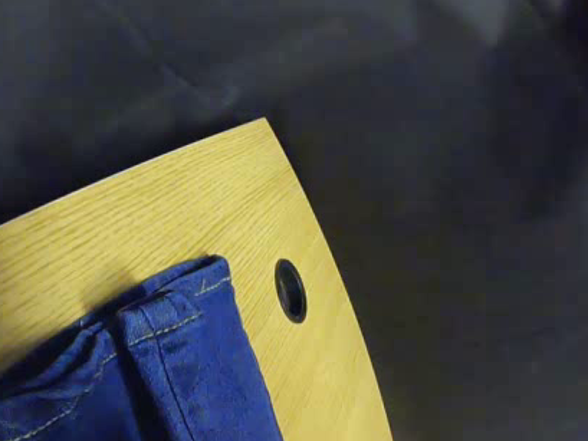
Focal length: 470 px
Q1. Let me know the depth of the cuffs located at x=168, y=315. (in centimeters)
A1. 19.5 cm or so.

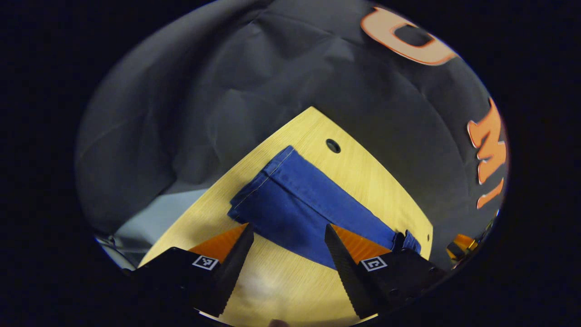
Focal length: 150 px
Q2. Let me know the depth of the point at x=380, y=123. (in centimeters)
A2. 40.2 cm or so.

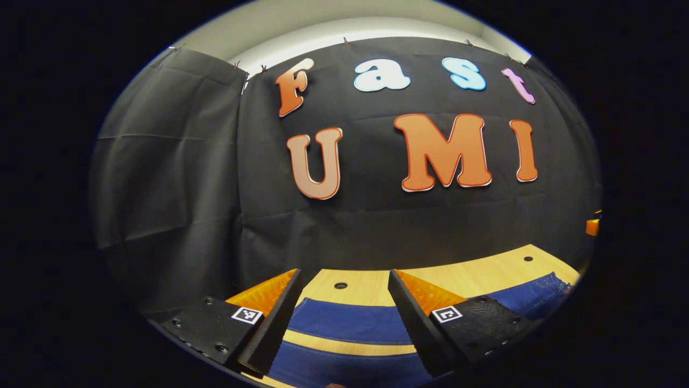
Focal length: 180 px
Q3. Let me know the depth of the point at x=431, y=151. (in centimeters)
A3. 58.5 cm or so.

